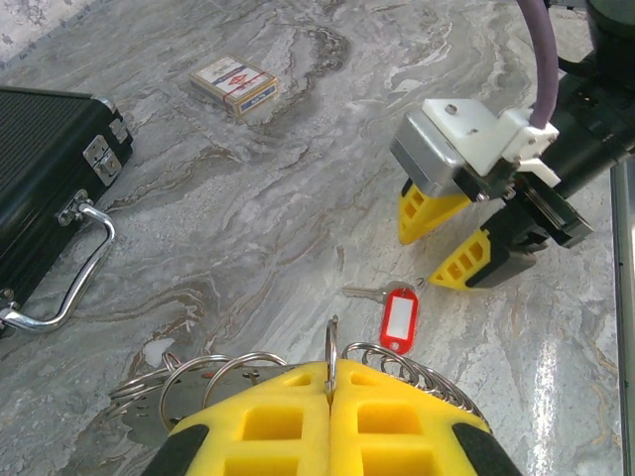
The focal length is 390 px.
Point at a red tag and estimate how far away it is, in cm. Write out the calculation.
Position in the image: (402, 302)
Edge pixels: (384, 318), (415, 323)
Apparent size = √((415 − 384)² + (323 − 318)²) = 31 px
Physical size ≈ 2.2 cm
Depth = focal length × physical size / apparent size = 390 × 2.2 / 31 = 27.7 cm
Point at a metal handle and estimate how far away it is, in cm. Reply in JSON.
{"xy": [12, 317], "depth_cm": 26.1}
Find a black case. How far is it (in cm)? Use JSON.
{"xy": [64, 141], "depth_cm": 30.8}
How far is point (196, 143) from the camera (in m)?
0.40
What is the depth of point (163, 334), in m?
0.28
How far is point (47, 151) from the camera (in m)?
0.30
